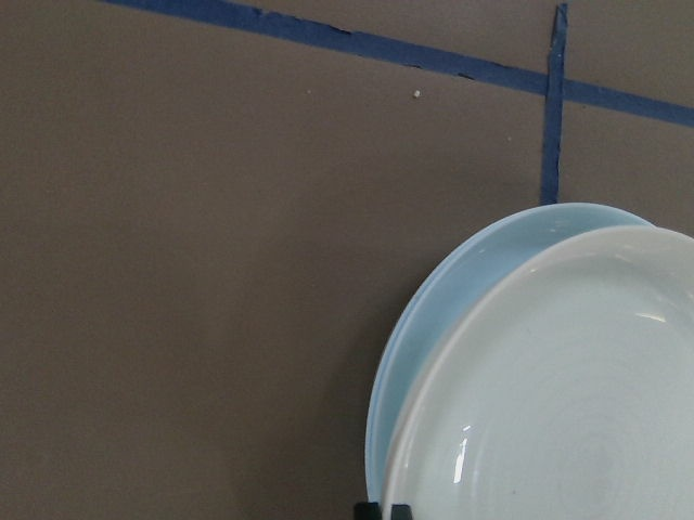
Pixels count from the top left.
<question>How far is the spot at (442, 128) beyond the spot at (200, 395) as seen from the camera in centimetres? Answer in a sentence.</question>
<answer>The difference in camera distance, the spot at (442, 128) minus the spot at (200, 395), is 2.9 centimetres.</answer>
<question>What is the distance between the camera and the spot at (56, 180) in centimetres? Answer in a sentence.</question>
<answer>The picture puts the spot at (56, 180) at a depth of 16.5 centimetres.</answer>
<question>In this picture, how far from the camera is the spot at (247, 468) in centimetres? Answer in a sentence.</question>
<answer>The distance between the lens and the spot at (247, 468) is 18.0 centimetres.</answer>
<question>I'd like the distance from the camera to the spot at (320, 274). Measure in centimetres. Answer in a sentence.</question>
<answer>Judging by eye, the spot at (320, 274) is 18.8 centimetres from the camera.</answer>
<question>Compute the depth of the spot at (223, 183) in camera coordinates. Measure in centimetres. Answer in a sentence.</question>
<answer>Looking through the camera, the spot at (223, 183) is about 18.0 centimetres away.</answer>
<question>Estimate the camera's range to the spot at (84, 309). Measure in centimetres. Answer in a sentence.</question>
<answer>The estimated depth of the spot at (84, 309) from the camera is 16.6 centimetres.</answer>
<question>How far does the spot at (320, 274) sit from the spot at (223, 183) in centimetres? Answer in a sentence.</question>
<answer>Taking depth into account, the spot at (223, 183) and the spot at (320, 274) are 4.7 centimetres apart.</answer>
